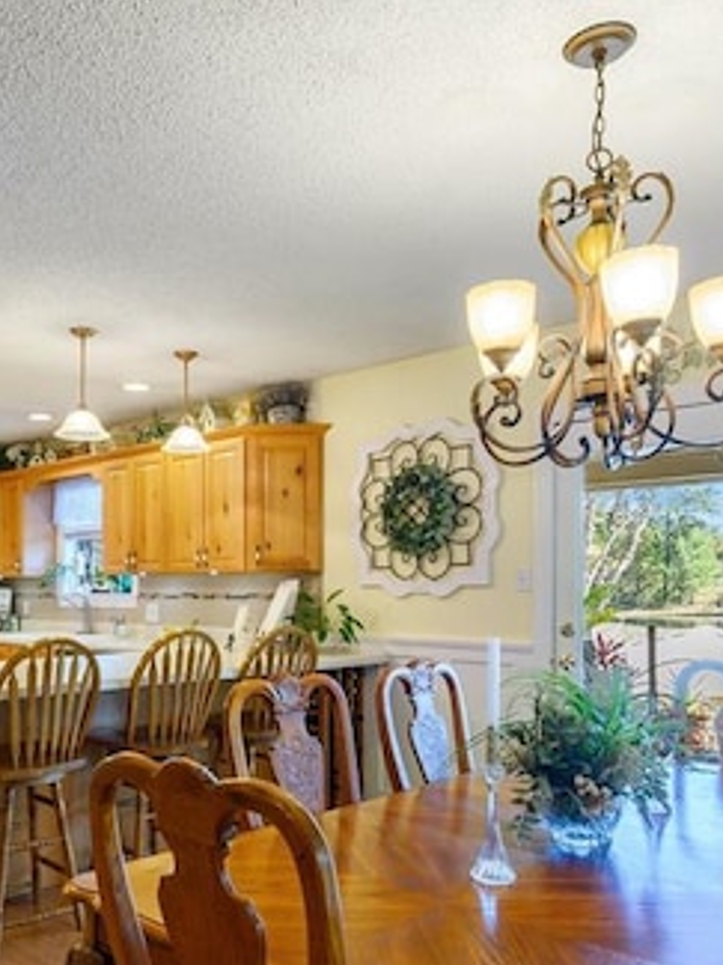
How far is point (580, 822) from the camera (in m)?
1.754
